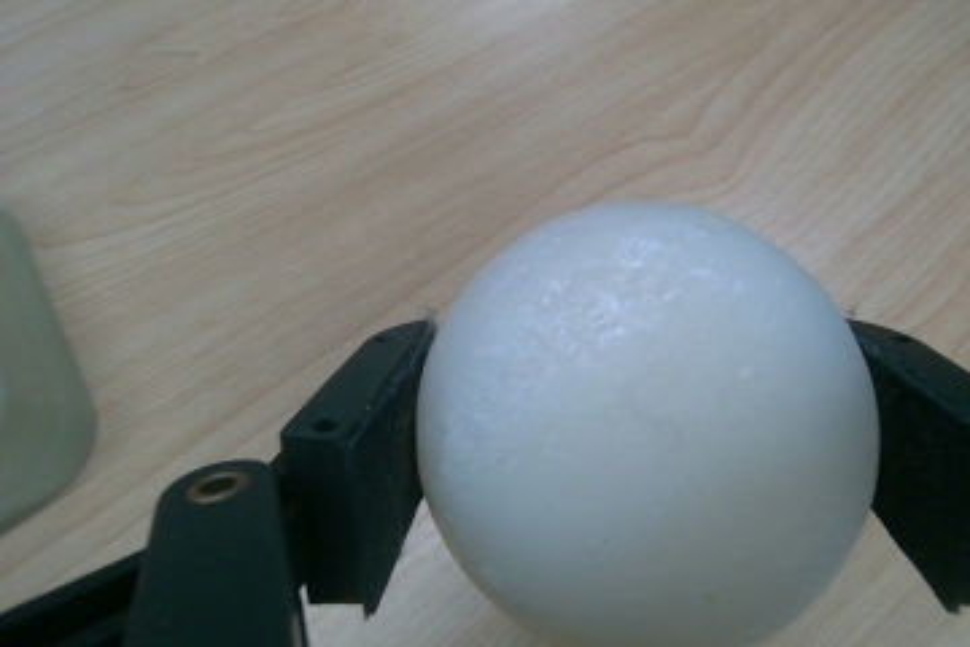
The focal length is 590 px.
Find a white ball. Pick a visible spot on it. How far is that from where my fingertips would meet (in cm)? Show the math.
Where the fingertips would meet: at (621, 362), depth ≈ 11.4 cm
White ball: at (648, 413), depth ≈ 7.2 cm
Forward = object depth - fingertip depth = 7.2 - 11.4 = -4.2 cm
Right of the fingertips ≈ 0.0 cm
Down from the fingertips ≈ 0.4 cm
Straight-line distance = sqrt(forward^2 + right^2 + down^2) = sqrt((-4.2)^2 + 0.0^2 + 0.4^2) = 4.2 cm
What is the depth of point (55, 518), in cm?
17.9
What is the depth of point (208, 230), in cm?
21.5
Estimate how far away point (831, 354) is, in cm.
7.8
